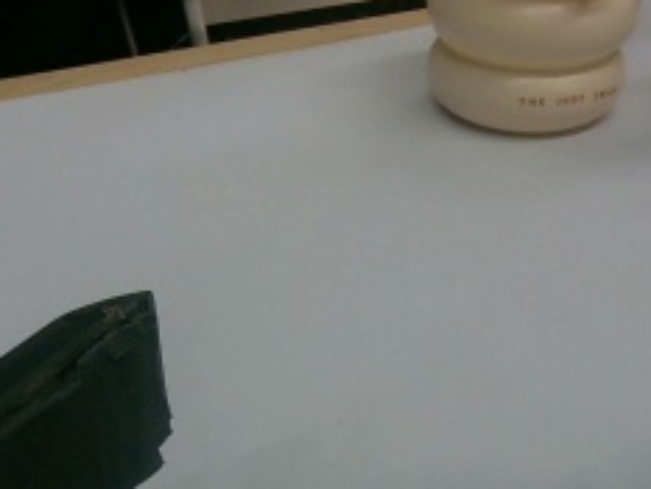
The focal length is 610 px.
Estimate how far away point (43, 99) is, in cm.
34.6
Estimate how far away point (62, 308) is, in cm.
21.4
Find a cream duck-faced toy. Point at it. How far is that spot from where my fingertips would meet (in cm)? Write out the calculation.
Where the fingertips would meet: pixel (456, 336), depth ≈ 11.4 cm
Cream duck-faced toy: pixel (535, 18), depth ≈ 26.1 cm
Forward = object depth - fingertip depth = 26.1 - 11.4 = 14.7 cm
Right of the fingertips ≈ 4.6 cm
Down from the fingertips ≈ -12.8 cm
Total distance = √(forward² + right² + down²) = √(14.7² + 4.6² + (-12.8)²) = 20.0 cm
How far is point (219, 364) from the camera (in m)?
0.193
